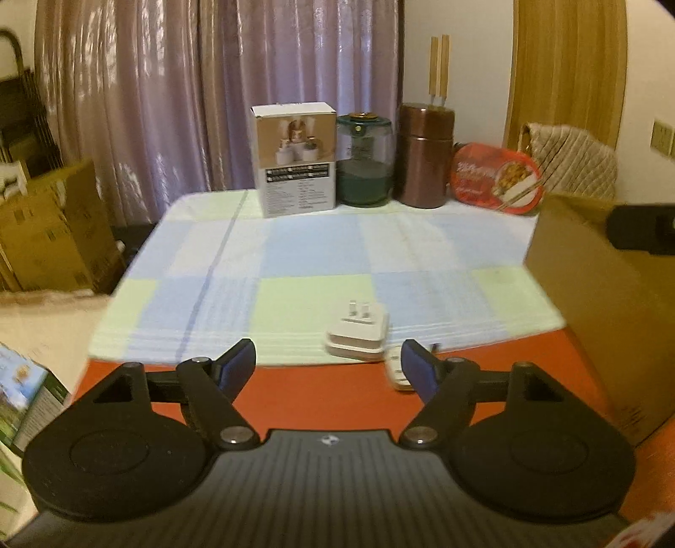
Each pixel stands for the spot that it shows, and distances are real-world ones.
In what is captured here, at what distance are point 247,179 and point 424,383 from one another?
1443 mm

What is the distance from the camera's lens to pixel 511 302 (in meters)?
0.365

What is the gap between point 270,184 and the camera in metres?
0.507

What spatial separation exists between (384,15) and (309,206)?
1.150 meters

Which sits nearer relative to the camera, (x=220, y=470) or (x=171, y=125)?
(x=220, y=470)

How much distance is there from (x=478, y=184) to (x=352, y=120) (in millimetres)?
283

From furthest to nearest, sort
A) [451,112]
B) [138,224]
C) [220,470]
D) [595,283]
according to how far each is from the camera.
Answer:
[138,224] > [451,112] > [595,283] > [220,470]

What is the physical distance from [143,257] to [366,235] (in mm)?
362

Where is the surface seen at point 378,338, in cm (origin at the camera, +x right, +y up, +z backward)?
(4.6, -6.6, -29.2)

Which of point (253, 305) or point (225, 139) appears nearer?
point (253, 305)

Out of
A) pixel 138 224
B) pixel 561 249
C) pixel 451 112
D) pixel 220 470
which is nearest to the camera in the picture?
pixel 220 470

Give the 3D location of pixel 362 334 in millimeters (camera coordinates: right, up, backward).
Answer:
(31, -63, -297)

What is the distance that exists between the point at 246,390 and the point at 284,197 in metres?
0.348

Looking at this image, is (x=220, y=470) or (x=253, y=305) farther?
(x=253, y=305)

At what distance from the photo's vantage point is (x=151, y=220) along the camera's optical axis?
1495 millimetres

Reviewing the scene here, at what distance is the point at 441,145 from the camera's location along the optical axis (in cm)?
52.0

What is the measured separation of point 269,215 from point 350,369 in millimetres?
334

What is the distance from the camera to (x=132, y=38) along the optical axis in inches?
36.23

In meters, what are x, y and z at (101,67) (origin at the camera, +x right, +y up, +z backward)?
(-1.073, 0.948, -0.956)

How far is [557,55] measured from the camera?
1.593ft

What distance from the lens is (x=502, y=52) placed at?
1.764 ft

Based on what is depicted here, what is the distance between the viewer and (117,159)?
4.076 feet

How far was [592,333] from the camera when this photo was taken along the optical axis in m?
0.268
